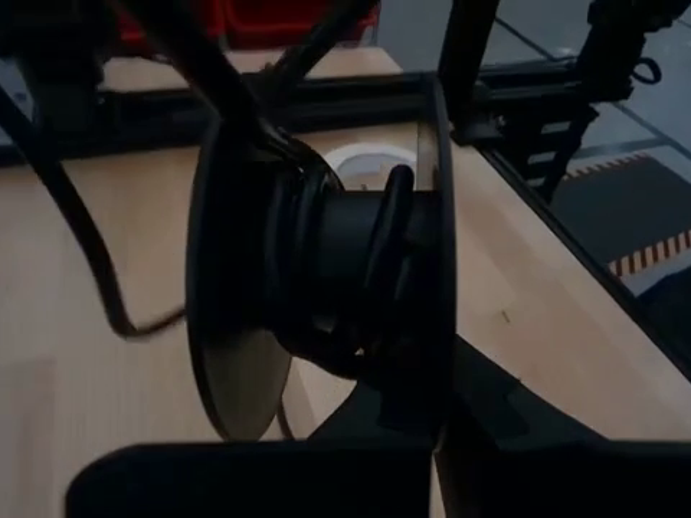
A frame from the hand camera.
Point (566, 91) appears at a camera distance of 552 millimetres.
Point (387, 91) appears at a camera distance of 512 millimetres.
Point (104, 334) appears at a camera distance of 292 millimetres.
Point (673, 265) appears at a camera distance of 1505 millimetres.
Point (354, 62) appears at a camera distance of 581 millimetres.
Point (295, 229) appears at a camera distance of 100 millimetres.
